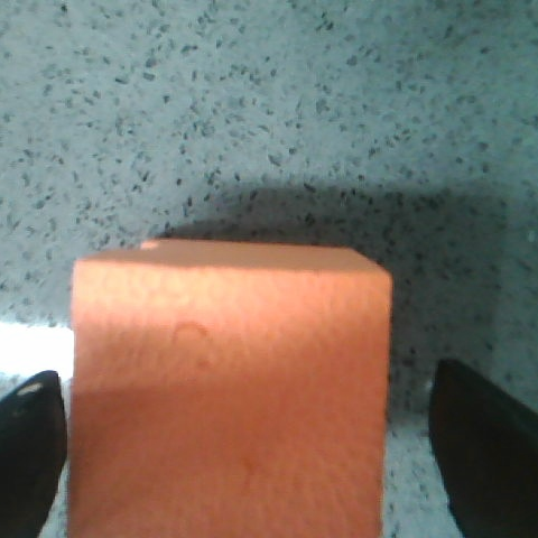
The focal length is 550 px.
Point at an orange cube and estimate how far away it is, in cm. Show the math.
Pixel: (229, 408)
Endpoints: (71, 388), (385, 392)
Size in pixels = √((385 − 71)² + (392 − 388)²) = 314 px
True size ≈ 5.9 cm
Depth = focal length × true size ÷ size in pixels = 550 × 5.9 ÷ 314 = 10.3 cm
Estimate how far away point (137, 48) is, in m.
0.16
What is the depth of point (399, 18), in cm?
15.9
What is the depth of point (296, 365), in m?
0.10
